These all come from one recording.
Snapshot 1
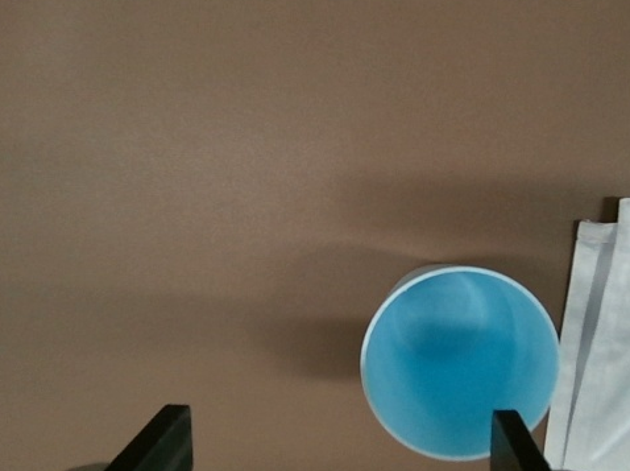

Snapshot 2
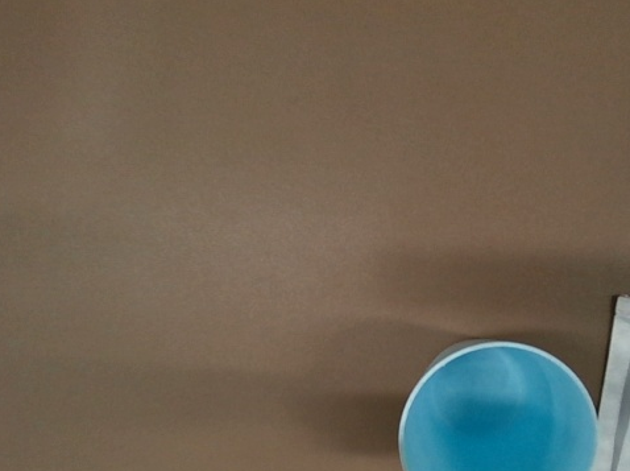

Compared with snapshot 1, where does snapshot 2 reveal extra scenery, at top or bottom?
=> top
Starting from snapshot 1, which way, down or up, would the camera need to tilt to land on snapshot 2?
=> up
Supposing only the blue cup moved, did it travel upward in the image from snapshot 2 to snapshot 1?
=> yes
